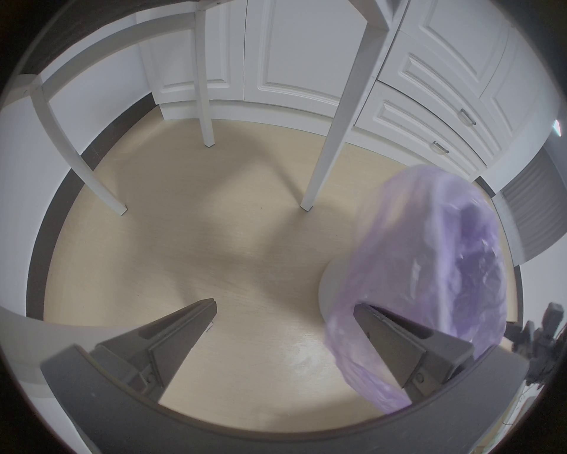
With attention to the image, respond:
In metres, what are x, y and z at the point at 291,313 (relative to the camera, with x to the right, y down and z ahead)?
(0.015, 0.160, 0.263)

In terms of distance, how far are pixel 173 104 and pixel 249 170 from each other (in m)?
0.492

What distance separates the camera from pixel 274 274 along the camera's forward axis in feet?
0.954

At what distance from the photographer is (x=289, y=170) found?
42.2 cm

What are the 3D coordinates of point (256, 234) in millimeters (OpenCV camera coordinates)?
(-57, 15, 322)

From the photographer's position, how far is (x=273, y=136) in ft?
1.609

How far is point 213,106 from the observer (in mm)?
455

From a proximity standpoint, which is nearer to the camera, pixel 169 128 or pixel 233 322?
pixel 233 322

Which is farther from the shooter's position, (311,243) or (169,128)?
(169,128)

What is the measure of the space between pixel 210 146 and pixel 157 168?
183 millimetres

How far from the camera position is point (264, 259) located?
0.990 feet

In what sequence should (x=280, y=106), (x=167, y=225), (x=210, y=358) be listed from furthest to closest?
(x=280, y=106) → (x=167, y=225) → (x=210, y=358)

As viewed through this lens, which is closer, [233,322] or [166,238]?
[233,322]

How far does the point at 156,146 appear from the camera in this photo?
41.2cm

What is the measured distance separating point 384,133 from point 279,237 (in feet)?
1.819

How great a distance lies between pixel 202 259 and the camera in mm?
283

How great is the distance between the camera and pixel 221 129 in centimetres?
47.8

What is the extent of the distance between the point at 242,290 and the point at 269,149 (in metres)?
0.411

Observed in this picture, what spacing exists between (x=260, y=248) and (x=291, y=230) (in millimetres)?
81

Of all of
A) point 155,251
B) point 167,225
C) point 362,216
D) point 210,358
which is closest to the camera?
point 210,358

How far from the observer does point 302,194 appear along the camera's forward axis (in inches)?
15.31

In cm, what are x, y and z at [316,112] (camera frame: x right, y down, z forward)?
(11.5, -39.7, 44.6)

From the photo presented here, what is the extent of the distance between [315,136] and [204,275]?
0.581 m
